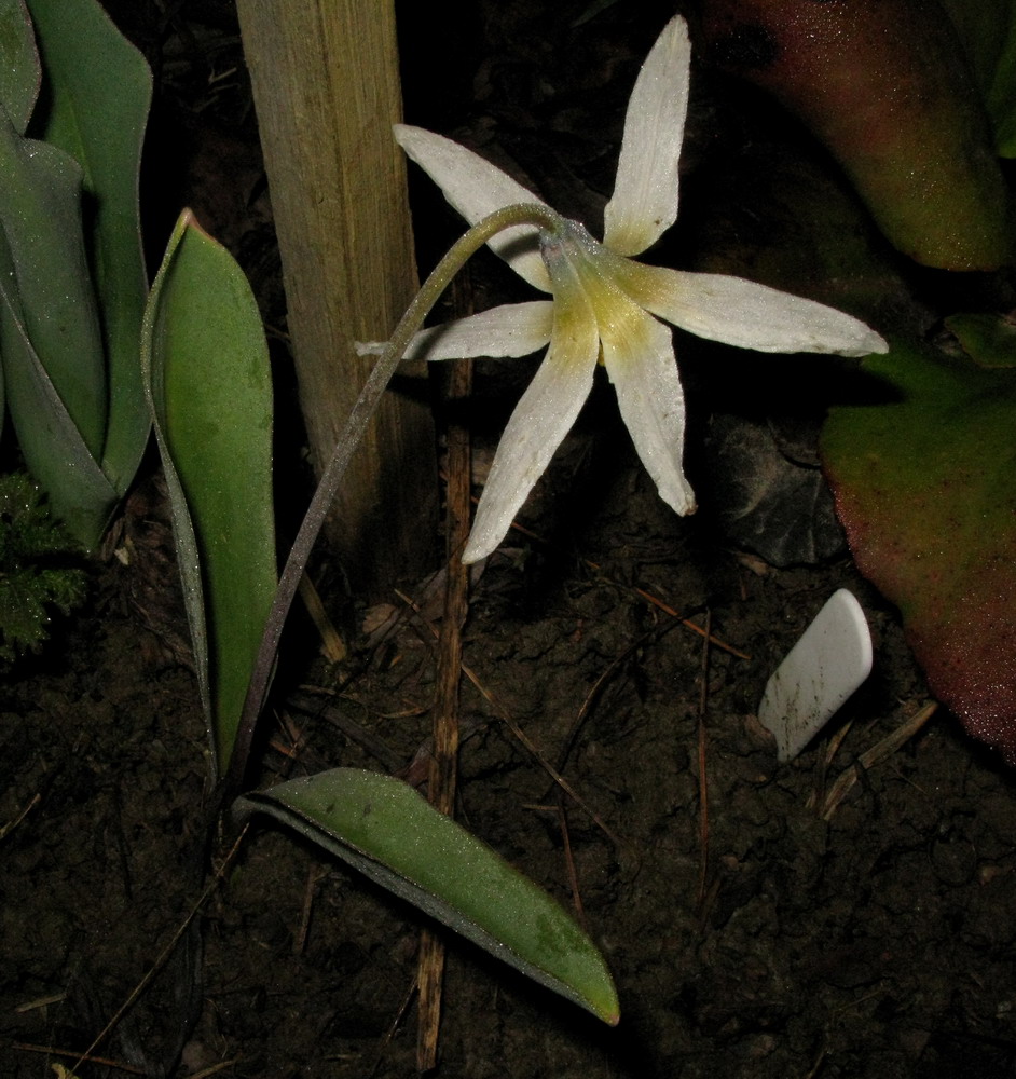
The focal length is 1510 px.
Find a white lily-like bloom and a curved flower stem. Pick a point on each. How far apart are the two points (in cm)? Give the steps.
White lily-like bloom: pixel (611, 301), depth ≈ 21.5 cm
Curved flower stem: pixel (342, 462), depth ≈ 21.3 cm
Difference in the image plane ≈ 4.4 cm
Depth difference = 21.5 - 21.3 = 0.2 cm
Straight-line distance = √(difference in the image plane² + depth difference²) = √(4.4² + 0.2²) = 4.4 cm
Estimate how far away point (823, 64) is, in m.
0.257
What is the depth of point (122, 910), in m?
0.275
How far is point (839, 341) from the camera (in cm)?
20.2
